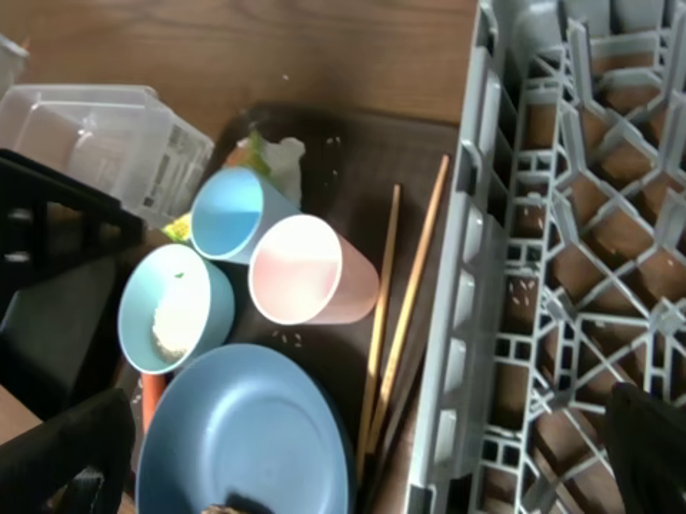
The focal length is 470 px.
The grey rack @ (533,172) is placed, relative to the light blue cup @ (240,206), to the right in this shot.
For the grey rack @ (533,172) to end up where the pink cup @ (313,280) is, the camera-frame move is 0.160 m left, 0.079 m down and 0.018 m forward.
